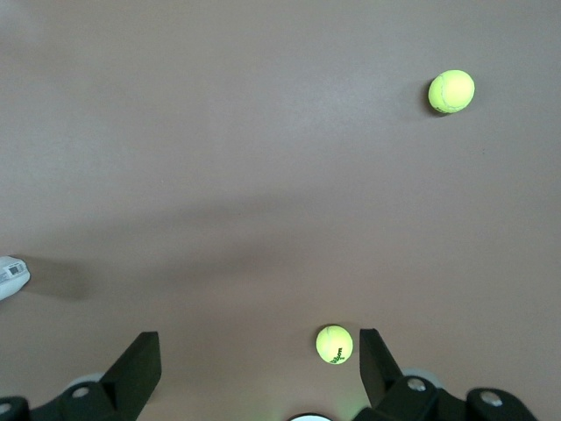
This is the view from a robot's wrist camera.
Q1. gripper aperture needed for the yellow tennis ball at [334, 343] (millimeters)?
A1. 66 millimetres.

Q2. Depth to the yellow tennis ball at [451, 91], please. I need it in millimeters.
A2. 520 millimetres.

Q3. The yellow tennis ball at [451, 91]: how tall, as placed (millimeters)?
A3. 55 millimetres.

